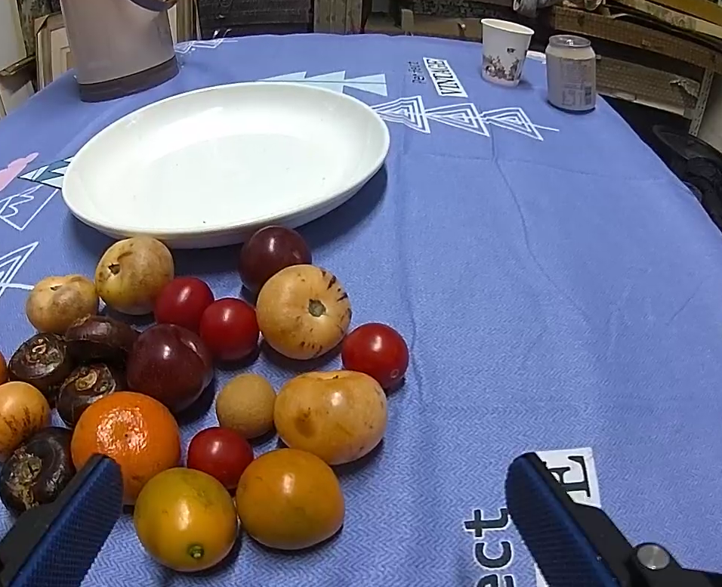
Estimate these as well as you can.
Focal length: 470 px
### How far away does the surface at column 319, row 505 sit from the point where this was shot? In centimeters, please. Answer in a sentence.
Along the camera's viewing axis, the surface at column 319, row 505 is 14.6 cm out.

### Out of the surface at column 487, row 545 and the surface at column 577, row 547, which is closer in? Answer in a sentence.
Between the surface at column 577, row 547 and the surface at column 487, row 545, the nearer to the camera turns out to be the surface at column 577, row 547.

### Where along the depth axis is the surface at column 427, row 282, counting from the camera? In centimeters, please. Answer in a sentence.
The z-distance from the camera to the surface at column 427, row 282 is 27.0 cm.

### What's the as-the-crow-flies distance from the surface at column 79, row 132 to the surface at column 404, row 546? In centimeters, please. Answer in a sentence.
A string stretched from the surface at column 79, row 132 to the surface at column 404, row 546 would measure 54.0 cm.

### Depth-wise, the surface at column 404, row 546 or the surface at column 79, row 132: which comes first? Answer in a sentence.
Of the surface at column 79, row 132 and the surface at column 404, row 546, the one nearer the lens is the surface at column 404, row 546.

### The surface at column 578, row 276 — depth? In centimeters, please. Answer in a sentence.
Looking through the camera, the surface at column 578, row 276 is about 28.1 cm away.

